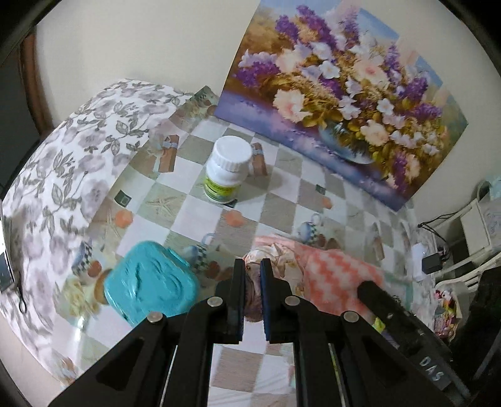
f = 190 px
The camera sees the flower painting located at (322, 78) at a depth of 11.8 inches.
The camera sees the jar located at (227, 168) at a depth of 9.3 inches.
To fit around the jar located at (227, 168), the fingers should spread 2.3 inches.
